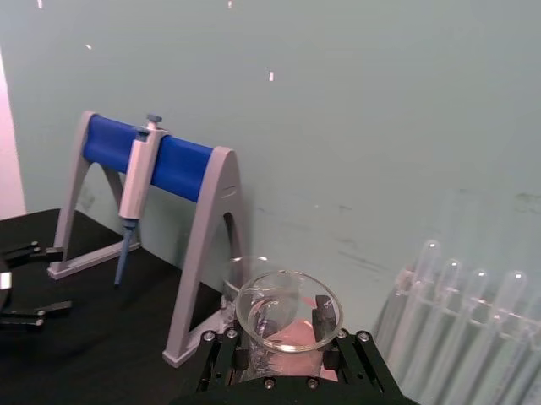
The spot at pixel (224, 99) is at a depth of 0.479 m.
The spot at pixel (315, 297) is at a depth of 0.157 m.
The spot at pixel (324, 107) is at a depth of 0.397 m.
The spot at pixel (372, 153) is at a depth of 0.377 m.
